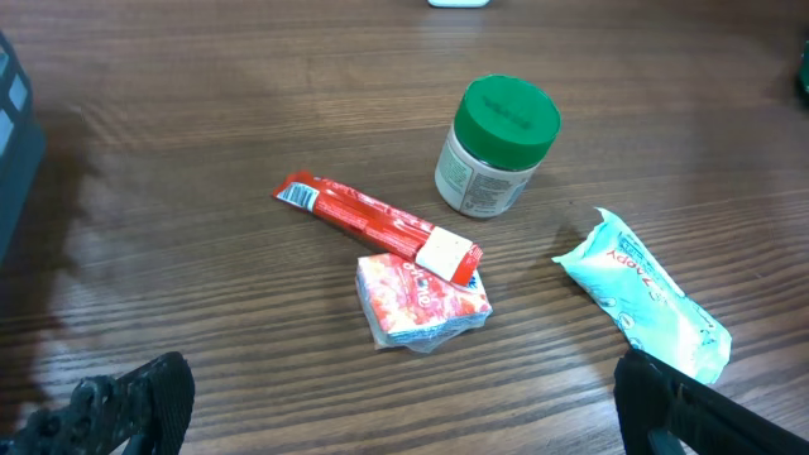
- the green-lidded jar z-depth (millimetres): 251
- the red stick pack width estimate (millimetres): 26
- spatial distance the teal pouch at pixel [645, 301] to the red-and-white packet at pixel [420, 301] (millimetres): 153
